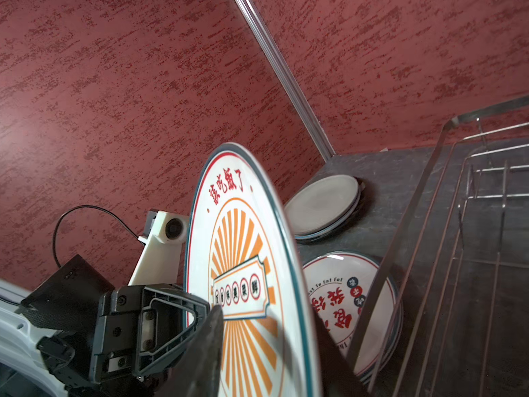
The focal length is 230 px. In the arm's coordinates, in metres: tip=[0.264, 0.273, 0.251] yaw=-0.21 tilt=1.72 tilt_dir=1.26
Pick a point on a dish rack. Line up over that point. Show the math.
Dish rack: at (517, 308)
Going straight down, the gripper lands at: (267, 333)
Gap right in the picture ≈ 0.162 m
Gap up in the picture ≈ 0.112 m
Picture right, in the arm's axes = (cos(yaw), sin(yaw)) = (cos(-0.21), sin(-0.21)) = (0.978, -0.208)
Picture up, in the arm's axes = (-sin(yaw), cos(yaw)) = (0.208, 0.978)
Move = gap right × picture right + gap up × picture up = 0.162 × (0.978, -0.208) + 0.112 × (0.208, 0.978) = (0.182, 0.076) m
Target = tip + move = (0.264, 0.273) + (0.182, 0.076) = (0.446, 0.349) m
Length of the move = √(0.182² + 0.076²) = 0.197 m
Lined up before moving (within 0.02 m)? 0.197 ≥ 0.02, so no
